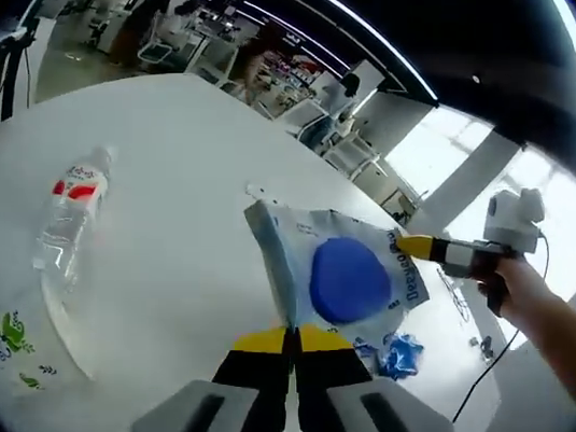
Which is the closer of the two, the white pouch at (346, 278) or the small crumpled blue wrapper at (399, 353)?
the white pouch
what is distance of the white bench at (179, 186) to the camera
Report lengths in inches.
11.6 in
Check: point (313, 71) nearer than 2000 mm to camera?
no
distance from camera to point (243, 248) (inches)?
11.7 in
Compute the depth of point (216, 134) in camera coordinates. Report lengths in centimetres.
48.9 cm
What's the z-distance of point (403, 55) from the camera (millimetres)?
2838 mm
